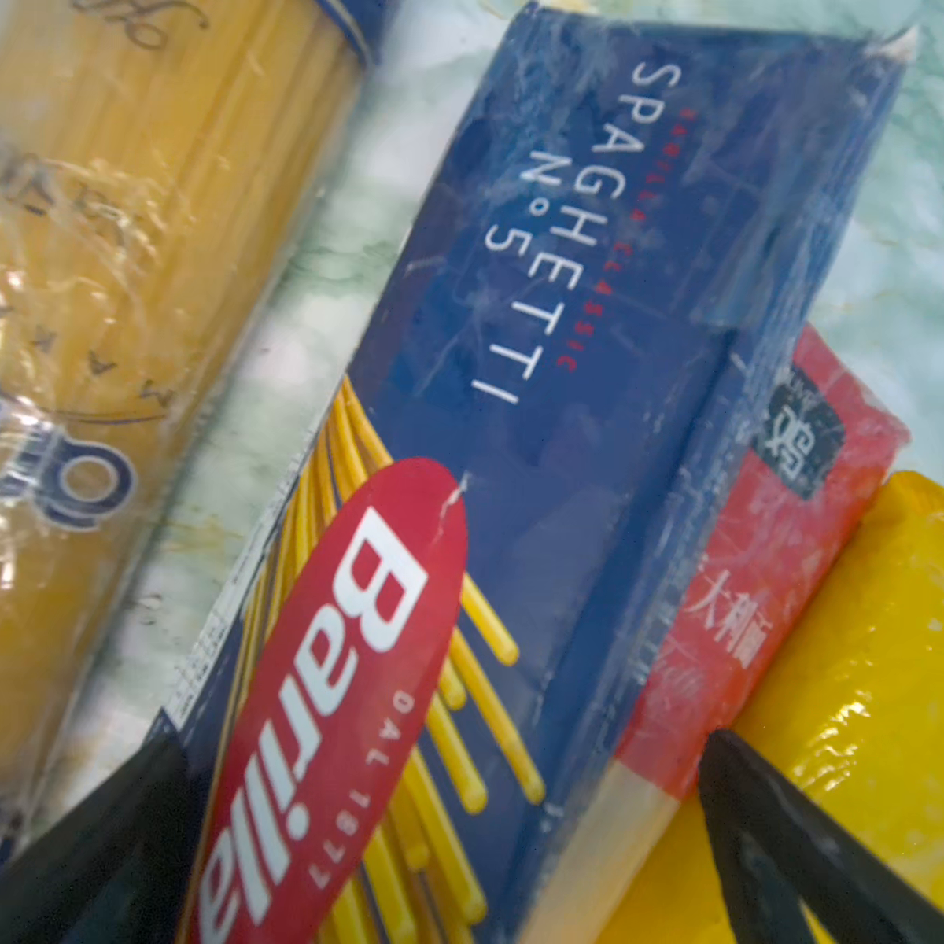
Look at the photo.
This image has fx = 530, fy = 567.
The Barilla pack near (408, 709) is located 34 mm from the end effector's fingertips.
